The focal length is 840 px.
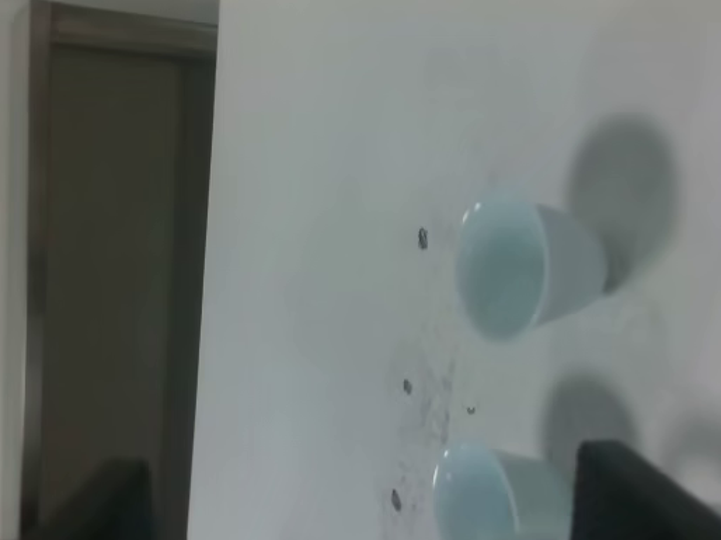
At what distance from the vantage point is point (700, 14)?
0.276m

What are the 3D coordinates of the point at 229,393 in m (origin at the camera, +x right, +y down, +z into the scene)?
(-0.115, 0.108, 0.739)

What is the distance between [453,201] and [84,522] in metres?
0.323

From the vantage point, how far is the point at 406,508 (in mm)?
445

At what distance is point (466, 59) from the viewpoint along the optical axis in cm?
40.0

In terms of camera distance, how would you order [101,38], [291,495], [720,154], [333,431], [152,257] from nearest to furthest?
[720,154] → [333,431] → [291,495] → [101,38] → [152,257]

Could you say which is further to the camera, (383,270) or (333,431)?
(333,431)

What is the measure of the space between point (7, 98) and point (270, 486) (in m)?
0.852

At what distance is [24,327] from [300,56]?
3.032 ft

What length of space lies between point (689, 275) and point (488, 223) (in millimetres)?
70

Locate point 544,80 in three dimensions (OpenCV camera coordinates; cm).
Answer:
(7.4, -7.6, 34.6)

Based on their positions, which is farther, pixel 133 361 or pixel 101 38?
pixel 133 361

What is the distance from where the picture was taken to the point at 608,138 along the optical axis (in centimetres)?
31.2

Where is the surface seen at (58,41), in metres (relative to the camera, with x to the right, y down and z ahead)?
(-0.443, -0.335, 1.237)

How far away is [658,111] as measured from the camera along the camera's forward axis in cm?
29.1

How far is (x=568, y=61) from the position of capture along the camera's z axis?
1.092ft

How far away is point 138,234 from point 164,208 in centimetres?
6.2

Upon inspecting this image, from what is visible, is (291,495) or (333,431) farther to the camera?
(291,495)

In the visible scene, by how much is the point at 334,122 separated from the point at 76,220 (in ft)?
2.990

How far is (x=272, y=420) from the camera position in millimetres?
632

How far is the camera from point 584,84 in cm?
32.5

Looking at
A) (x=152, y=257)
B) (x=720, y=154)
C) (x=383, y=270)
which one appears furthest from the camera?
(x=152, y=257)

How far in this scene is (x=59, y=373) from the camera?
55.27 inches
